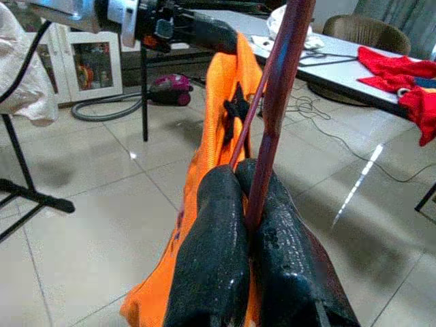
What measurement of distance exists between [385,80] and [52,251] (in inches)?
44.48

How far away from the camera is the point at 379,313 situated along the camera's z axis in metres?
0.873

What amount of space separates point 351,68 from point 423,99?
311 mm

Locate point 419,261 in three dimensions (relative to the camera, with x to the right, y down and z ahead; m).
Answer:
(0.786, 0.383, 1.050)

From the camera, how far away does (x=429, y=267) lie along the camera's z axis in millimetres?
1035

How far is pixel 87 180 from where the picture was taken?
117.7 centimetres

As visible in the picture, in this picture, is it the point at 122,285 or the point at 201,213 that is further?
the point at 122,285

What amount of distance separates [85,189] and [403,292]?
1244mm

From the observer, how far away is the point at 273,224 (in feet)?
0.211

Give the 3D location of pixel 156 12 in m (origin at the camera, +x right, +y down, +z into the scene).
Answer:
(-0.056, -0.145, 0.267)

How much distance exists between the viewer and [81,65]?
156.8cm

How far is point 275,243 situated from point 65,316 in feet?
3.037

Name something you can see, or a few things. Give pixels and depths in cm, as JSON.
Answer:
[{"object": "red rod", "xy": [279, 94], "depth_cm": 5.8}]

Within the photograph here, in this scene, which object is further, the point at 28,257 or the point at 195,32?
the point at 28,257

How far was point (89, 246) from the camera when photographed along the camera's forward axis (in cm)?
93.4

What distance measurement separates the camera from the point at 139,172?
4.086 feet

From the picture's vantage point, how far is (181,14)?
27.0 cm

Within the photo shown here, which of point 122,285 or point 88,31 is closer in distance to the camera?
point 88,31
